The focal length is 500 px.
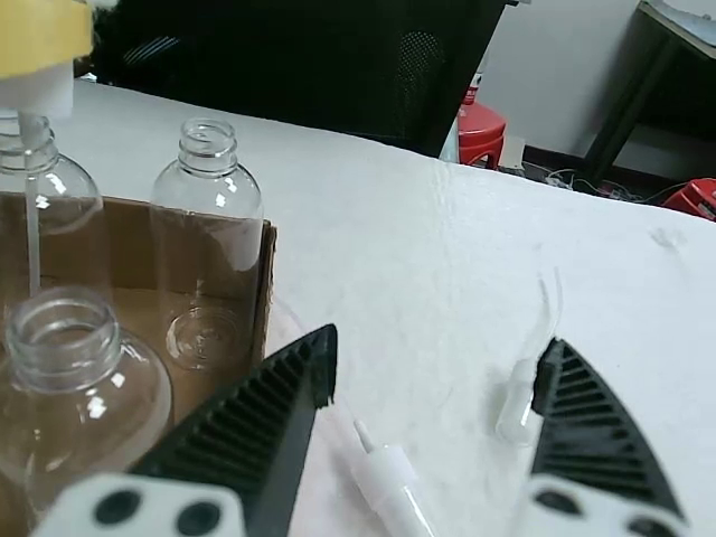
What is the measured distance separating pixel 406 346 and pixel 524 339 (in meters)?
0.07

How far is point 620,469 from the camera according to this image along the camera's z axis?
8.3 centimetres

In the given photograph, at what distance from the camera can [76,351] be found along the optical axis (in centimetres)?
10.0

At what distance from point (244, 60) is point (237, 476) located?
0.50 metres

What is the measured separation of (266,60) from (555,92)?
153.1 centimetres

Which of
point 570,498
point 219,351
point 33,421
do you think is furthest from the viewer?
point 219,351

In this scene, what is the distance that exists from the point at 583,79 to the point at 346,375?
1.81 metres

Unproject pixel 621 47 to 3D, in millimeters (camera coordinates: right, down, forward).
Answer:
(837, -733, 1676)

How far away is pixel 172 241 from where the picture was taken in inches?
7.21

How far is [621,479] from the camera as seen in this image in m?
0.08

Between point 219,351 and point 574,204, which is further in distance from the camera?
point 574,204

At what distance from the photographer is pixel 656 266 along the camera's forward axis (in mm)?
376

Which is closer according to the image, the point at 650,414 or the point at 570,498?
the point at 570,498

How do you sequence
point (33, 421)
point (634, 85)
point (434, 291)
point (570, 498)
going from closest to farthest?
point (570, 498) < point (33, 421) < point (434, 291) < point (634, 85)

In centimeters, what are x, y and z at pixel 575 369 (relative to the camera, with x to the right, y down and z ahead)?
(4.6, 2.3, 11.3)

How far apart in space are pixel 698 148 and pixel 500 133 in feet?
3.27

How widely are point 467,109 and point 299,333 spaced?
3.919ft

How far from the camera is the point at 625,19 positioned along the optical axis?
1.63m

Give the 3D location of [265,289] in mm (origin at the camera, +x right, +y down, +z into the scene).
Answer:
(-43, 8, 209)

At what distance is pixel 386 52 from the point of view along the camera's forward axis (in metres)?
0.50

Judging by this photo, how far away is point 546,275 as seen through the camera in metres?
0.34

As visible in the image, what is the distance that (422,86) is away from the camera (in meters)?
0.53
